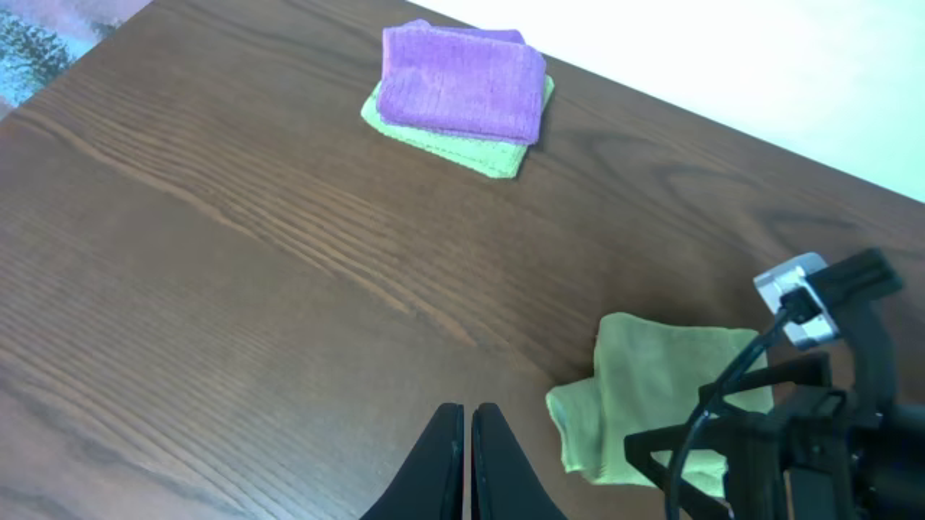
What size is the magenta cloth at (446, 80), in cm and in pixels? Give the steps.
True size ≈ 15.2 cm
Edges: (383, 74), (543, 90)
Size in pixels = √((543 − 383)² + (90 − 74)²) = 161 px
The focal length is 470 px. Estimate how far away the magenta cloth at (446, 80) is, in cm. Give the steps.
Distance = focal length × true size / size in pixels = 470 × 15.2 / 161 = 44.4 cm
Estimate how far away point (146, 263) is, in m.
0.403
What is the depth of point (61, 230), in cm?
41.2
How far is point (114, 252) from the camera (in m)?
0.406
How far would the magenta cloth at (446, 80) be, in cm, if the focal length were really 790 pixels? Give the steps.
Distance = focal length × true size / size in pixels = 790 × 15.2 / 161 = 74.6 cm
